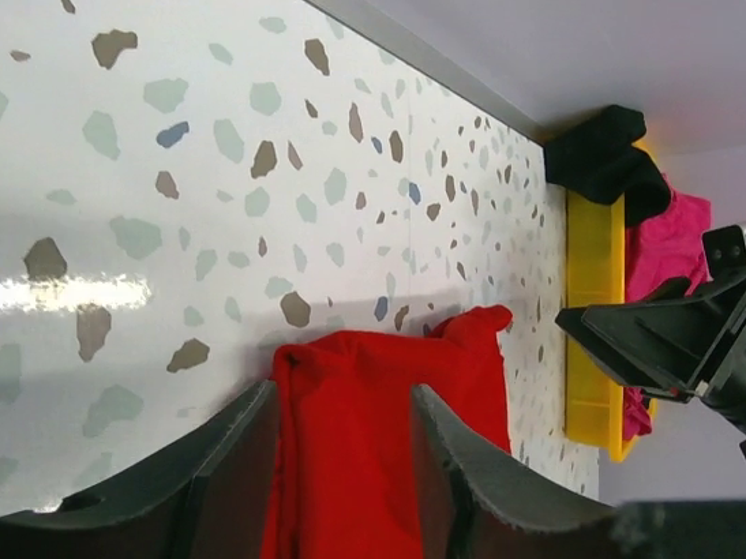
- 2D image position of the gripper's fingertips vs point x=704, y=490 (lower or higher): higher
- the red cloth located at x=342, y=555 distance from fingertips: 138 mm
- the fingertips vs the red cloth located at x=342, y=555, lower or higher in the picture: higher
